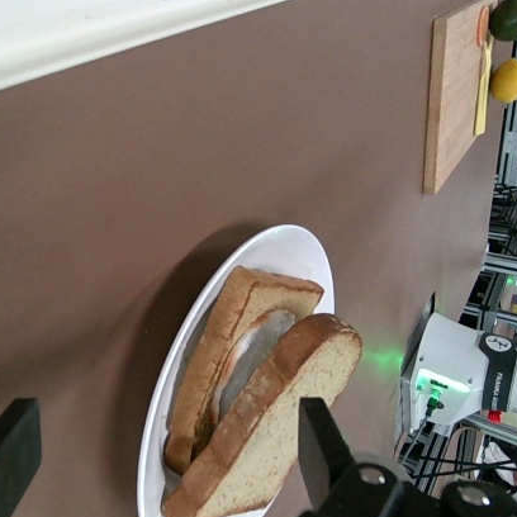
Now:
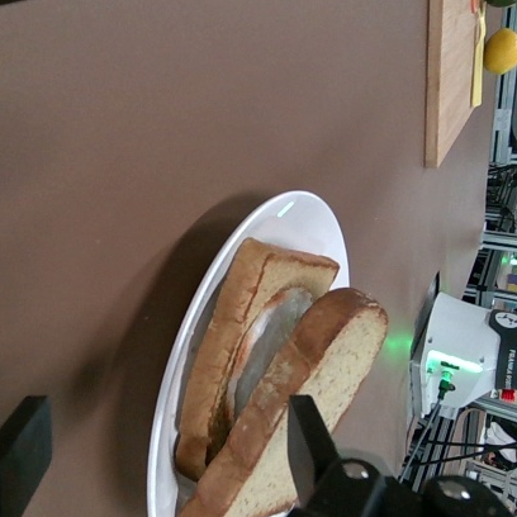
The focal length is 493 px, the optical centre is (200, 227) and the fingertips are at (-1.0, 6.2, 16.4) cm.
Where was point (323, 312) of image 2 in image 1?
[299, 335]
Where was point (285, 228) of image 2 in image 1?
[277, 254]
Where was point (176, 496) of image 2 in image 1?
[163, 487]
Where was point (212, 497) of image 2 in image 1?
[193, 489]
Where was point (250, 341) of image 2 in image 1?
[235, 356]
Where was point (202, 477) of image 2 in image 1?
[186, 471]
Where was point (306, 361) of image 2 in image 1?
[281, 377]
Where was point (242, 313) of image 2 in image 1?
[229, 331]
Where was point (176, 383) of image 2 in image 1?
[168, 389]
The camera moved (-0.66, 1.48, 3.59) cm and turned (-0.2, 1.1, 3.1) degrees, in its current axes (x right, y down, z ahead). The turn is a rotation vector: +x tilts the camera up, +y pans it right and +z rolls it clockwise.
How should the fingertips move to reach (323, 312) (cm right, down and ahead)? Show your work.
Match in image 1: (299, 335)
Lens distortion: small
With the camera's turn undone = (299, 335) rotated by (0.2, -1.1, -3.1) degrees = (295, 328)
Disparity in x = 295 − 323 = -28 px
Pixels from centre = 295 − 200 = 95 px
Depth = (focal length × move right − pixels from centre × move ahead) / disparity = (493 × (-0.66) − 95 × 3.59) / (-28) = (-325.38 − 341.05) / (-28) = -666.43 / (-28) = 23.8 cm
Right of the camera = (x − centre x) × depth / focal length = (323 − 200) × 23.8 / 493 = 5.9 cm
Down from the camera = (y − centre y) × depth / focal length = (312 − 227) × 23.8 / 493 = 4.1 cm
Offset = (right, down, depth) − fingertips = (5.9, 4.1, 23.8) − (-1.0, 6.2, 16.4) = (6.9, -2.1, 7.4) cm
Between the fingers? no
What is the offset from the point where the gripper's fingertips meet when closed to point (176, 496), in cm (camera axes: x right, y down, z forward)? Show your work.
Match in image 1: (163, 487)
Lens distortion: small
With the camera's turn undone = (163, 487) rotated by (0.2, -1.1, -3.1) degrees = (168, 487)
Disparity in y = 487 − 496 = -9 px, too small to triangulate
Estimated depth ≈ 23.6 cm
Right of the camera = (x − centre x) × depth / focal length = (176 − 200) × 23.6 / 493 = -1.1 cm
Down from the camera = (y − centre y) × depth / focal length = (496 − 227) × 23.6 / 493 = 12.9 cm
Offset = (right, down, depth) − fingertips = (-1.1, 12.9, 23.6) − (-1.0, 6.2, 16.4) = (-0.1, 6.7, 7.2) cm
Between the fingers? no
